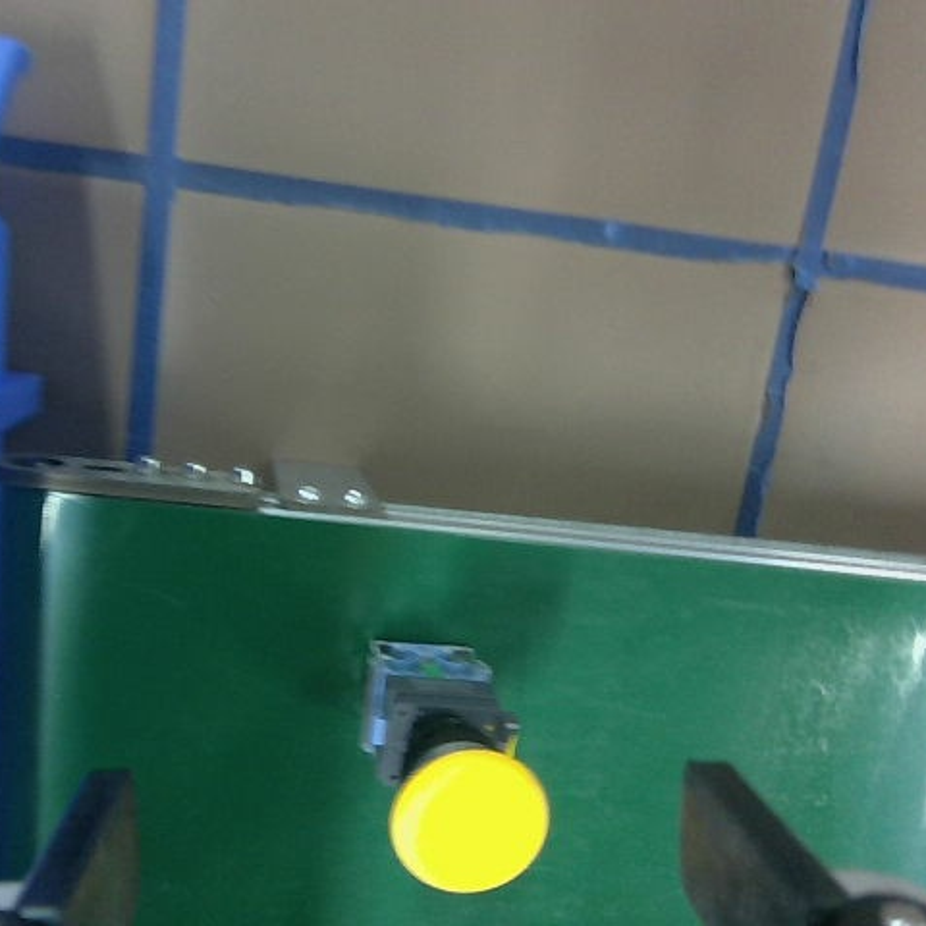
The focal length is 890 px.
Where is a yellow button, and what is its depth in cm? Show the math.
Location: (469, 815)
Endpoints: (390, 820), (548, 820)
Size in pixels = 548 - 390 = 158 px
Real size: about 4.2 cm
Depth = focal length * real size / size in pixels = 890 * 4.2 / 158 = 23.7 cm
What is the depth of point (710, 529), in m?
0.363
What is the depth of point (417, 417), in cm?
34.4
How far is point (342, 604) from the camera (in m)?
0.278
